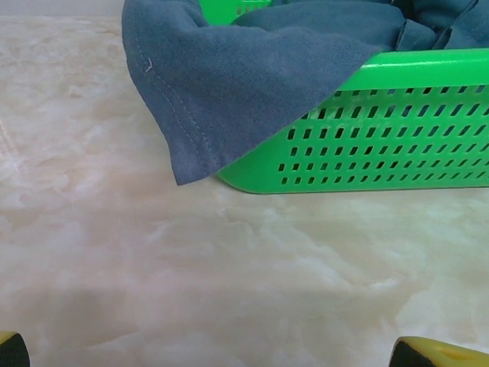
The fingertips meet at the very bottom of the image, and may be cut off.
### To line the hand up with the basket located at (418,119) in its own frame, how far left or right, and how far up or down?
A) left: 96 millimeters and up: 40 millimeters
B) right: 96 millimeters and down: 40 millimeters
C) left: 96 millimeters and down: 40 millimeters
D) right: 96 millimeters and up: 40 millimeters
D)

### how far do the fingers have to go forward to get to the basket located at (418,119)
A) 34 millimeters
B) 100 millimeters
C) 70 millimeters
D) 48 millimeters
B)

